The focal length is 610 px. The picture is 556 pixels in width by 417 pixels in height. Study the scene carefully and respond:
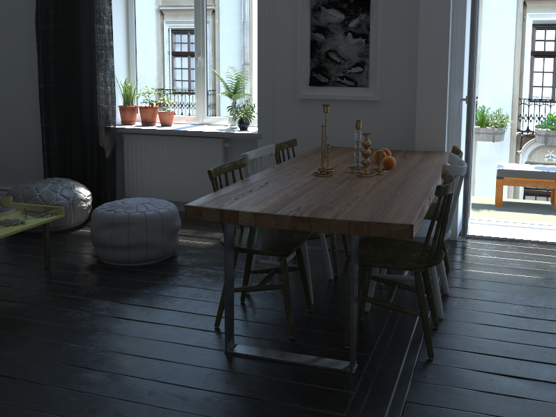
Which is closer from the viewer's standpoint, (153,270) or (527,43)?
(153,270)

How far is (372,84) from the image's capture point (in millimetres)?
4756

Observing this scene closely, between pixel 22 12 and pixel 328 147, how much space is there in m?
3.72

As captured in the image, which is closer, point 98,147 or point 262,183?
point 262,183

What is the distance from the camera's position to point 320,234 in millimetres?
3842

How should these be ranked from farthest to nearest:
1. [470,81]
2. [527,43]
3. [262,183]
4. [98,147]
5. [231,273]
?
[527,43], [98,147], [470,81], [262,183], [231,273]

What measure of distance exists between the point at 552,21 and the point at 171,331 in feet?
36.2

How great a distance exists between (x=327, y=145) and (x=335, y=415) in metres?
1.66

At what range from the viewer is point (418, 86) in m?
4.45

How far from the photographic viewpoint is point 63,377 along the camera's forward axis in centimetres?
277

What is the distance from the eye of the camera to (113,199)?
18.5ft

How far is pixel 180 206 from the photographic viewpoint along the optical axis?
572 centimetres

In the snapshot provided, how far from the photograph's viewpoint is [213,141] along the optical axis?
5358 mm

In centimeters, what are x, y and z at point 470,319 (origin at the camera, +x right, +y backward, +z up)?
(103, -333, -59)

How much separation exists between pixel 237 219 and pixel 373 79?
248 centimetres

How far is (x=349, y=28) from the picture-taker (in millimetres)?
4721

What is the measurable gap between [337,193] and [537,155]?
34.2 feet

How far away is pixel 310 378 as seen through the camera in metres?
2.74

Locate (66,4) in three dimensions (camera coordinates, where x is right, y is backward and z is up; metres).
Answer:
(-1.88, -5.39, 1.81)

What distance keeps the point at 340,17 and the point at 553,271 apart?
2435 mm

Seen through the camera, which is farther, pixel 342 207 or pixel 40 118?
pixel 40 118

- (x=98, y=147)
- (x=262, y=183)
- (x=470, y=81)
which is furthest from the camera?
(x=98, y=147)

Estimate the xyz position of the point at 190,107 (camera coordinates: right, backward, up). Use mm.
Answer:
(-838, -5882, 970)
